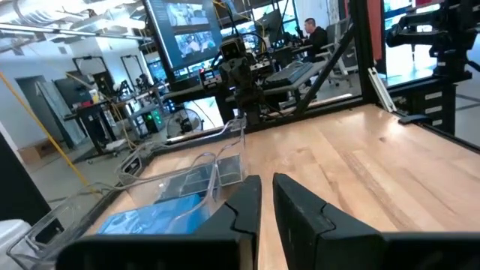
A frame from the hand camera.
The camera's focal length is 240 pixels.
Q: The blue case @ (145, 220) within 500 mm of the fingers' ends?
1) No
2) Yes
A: 2
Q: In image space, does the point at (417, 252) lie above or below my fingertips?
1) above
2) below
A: 2
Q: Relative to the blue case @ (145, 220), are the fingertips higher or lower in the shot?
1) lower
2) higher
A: 2
